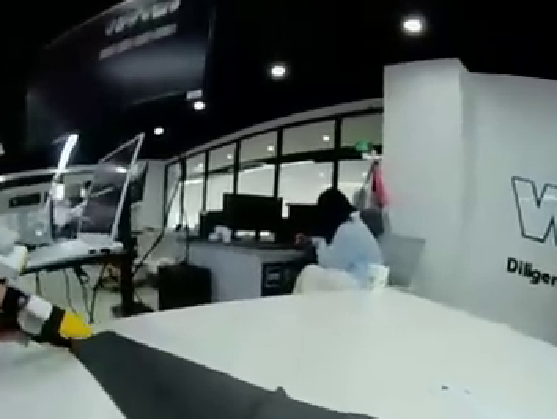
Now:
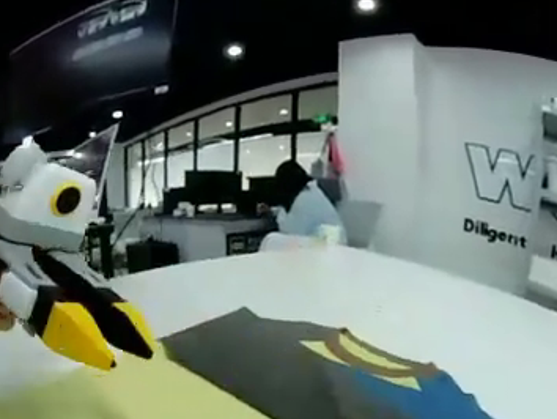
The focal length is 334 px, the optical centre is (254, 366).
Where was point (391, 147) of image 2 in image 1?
[435, 179]
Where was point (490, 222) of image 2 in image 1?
[534, 263]
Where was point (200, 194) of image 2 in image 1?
[238, 219]
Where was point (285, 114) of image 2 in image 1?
[328, 140]
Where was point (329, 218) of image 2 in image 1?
[371, 252]
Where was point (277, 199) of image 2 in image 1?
[318, 229]
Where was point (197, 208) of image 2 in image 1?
[234, 234]
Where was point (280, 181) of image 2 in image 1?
[322, 210]
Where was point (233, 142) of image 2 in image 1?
[274, 167]
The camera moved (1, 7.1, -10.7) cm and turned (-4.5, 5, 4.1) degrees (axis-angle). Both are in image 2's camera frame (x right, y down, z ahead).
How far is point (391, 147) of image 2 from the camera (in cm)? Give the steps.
Match in image 1: (435, 179)
Lens distortion: too large to triangulate
Depth: about 198.8 cm
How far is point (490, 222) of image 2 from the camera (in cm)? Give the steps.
Match in image 1: (534, 263)
Lens distortion: too large to triangulate
Depth: about 185.4 cm
